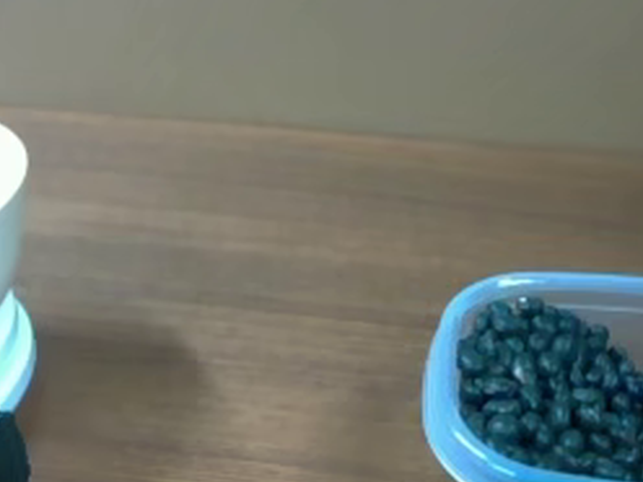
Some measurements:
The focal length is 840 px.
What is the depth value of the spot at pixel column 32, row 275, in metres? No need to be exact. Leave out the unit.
0.48
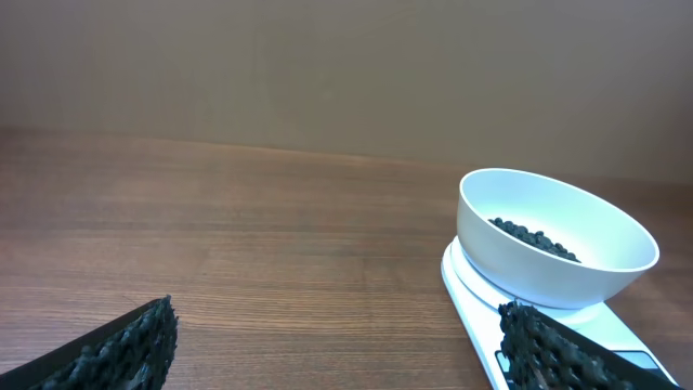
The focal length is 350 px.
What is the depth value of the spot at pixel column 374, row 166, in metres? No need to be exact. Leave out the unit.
0.60
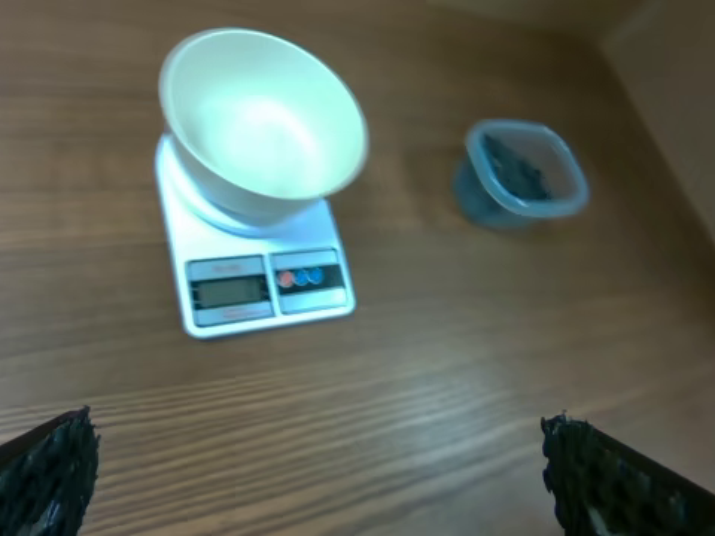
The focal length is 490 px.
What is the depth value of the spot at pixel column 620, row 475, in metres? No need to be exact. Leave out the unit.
0.08
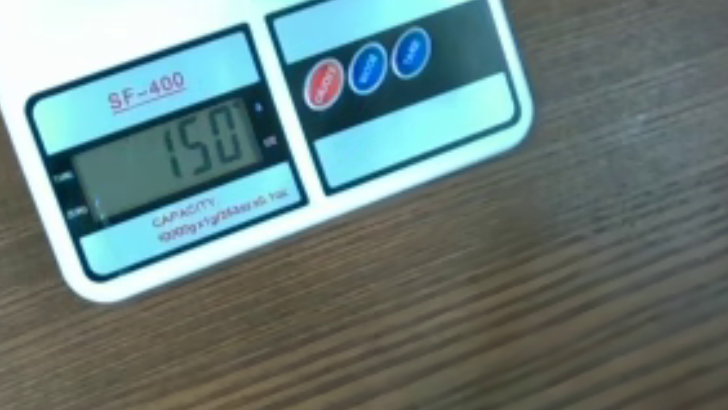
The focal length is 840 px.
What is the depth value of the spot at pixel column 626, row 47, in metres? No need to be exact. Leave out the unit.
0.30
